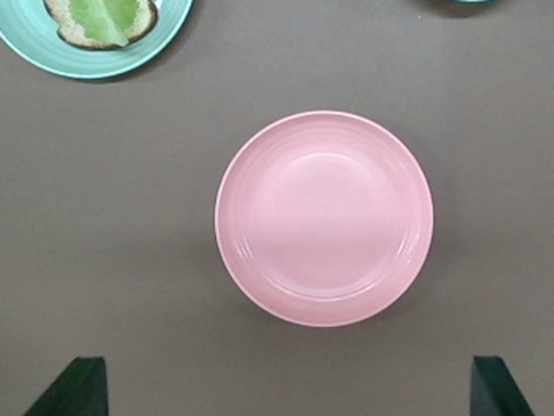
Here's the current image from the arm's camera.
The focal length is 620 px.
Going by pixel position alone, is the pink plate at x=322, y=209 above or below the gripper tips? above
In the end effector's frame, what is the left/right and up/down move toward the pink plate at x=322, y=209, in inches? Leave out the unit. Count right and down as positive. 0.1, 1.6
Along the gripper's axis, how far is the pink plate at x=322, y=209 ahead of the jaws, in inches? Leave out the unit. 16.2
